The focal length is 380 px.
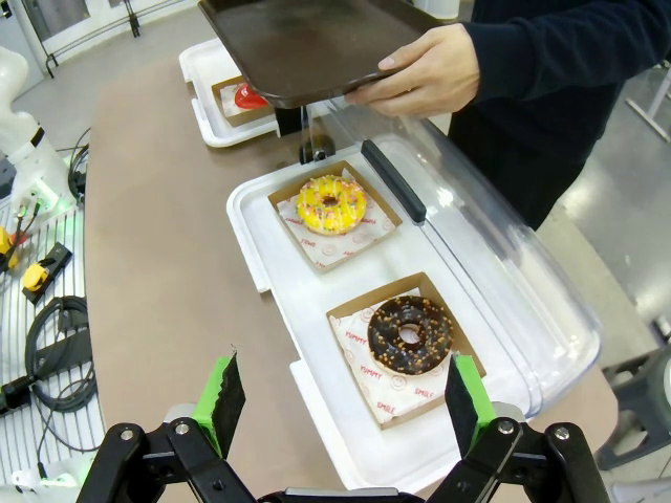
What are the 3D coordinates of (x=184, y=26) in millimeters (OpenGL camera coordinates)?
(-1415, 2164, -2871)

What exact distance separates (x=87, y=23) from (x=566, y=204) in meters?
4.403

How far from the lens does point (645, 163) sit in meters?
1.884

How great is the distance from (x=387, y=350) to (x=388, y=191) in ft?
0.793

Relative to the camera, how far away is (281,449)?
0.371 meters

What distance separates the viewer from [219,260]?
1.650 ft

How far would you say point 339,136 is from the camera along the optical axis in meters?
0.621

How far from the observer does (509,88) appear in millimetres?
326

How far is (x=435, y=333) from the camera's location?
15.66 inches

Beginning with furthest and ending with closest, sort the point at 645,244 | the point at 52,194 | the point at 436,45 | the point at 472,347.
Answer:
the point at 645,244
the point at 52,194
the point at 472,347
the point at 436,45

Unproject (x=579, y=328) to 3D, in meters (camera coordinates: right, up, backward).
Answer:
(0.193, -0.055, -0.255)

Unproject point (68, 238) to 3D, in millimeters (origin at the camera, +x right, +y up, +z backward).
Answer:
(-624, 48, -732)

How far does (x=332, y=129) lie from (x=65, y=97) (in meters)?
3.123

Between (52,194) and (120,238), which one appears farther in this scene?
(52,194)

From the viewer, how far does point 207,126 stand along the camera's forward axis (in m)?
0.624

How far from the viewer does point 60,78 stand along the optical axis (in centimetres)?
268.6

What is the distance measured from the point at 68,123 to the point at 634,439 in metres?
3.755

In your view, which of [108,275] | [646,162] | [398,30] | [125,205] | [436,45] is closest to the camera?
[436,45]

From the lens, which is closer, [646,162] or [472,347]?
[472,347]

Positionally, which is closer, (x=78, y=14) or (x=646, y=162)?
(x=646, y=162)

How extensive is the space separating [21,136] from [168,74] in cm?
39.3

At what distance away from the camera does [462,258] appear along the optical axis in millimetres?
478

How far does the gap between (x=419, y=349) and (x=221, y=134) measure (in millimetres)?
492
